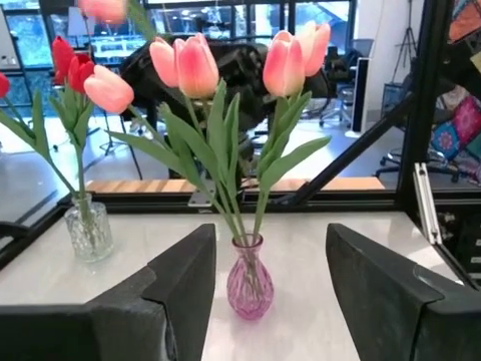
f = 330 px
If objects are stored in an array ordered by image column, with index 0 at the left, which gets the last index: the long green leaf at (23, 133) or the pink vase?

the pink vase

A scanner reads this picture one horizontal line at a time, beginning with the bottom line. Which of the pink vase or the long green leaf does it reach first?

the pink vase

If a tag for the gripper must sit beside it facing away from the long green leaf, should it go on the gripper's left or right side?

right

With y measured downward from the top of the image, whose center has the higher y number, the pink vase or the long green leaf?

the pink vase

